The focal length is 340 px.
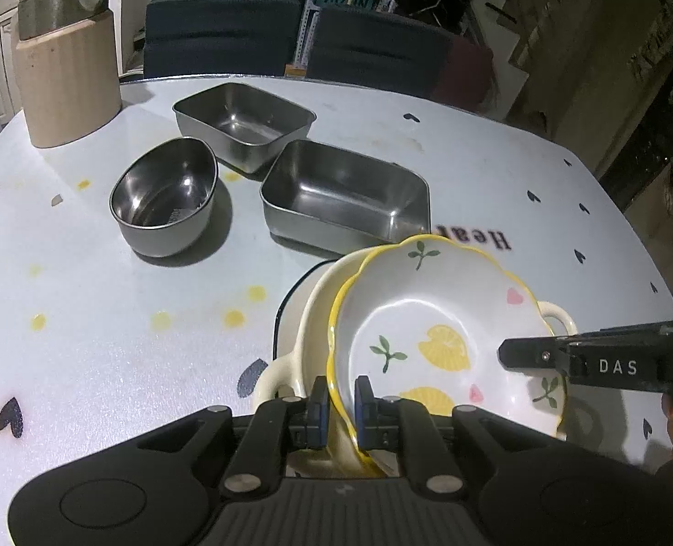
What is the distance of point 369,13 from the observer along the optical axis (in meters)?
0.71

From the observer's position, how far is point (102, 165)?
0.969 feet

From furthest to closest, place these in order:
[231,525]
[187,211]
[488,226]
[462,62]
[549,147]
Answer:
[462,62], [549,147], [488,226], [187,211], [231,525]

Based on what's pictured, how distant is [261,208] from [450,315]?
0.19 m

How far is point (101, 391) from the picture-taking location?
17.5 centimetres

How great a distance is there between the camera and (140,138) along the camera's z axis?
0.33m

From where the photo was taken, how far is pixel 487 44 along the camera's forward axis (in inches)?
68.19

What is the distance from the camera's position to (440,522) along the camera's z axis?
4.4 cm

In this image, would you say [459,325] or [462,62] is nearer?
[459,325]

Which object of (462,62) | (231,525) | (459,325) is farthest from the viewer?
(462,62)

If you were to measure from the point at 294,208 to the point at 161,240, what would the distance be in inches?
5.11

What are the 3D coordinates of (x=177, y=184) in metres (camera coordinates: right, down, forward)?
(-0.144, -0.083, 0.279)

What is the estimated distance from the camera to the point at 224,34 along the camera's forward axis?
67.8 cm

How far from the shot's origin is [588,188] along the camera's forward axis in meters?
0.60

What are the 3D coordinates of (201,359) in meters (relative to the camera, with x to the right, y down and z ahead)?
(-0.090, 0.056, 0.208)

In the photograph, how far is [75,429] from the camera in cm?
15.4

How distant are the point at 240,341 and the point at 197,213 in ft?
0.31

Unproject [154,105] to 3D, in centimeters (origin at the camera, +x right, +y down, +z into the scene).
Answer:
(-25.2, -23.7, 38.4)

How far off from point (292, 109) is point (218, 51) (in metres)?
0.59

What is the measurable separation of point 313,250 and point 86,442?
0.23 m

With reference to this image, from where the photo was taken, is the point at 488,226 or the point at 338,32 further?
the point at 338,32

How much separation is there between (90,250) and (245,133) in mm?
222

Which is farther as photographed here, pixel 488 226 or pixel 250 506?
pixel 488 226
